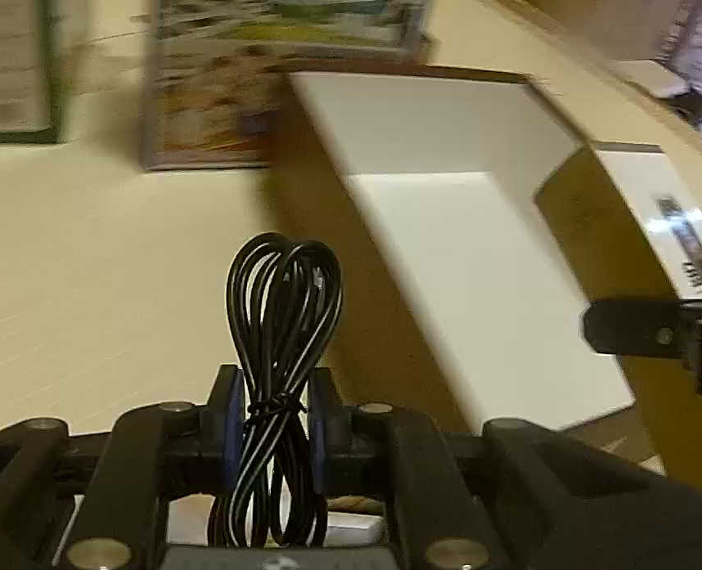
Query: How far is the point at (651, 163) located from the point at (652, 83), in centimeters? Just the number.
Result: 112.8
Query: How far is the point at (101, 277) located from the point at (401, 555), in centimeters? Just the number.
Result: 39.5
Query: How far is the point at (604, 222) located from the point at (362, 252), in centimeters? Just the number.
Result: 16.9
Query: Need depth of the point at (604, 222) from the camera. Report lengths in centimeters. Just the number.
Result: 20.3
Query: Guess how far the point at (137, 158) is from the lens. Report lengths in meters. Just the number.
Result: 0.511
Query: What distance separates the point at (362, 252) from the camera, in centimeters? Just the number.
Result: 35.0
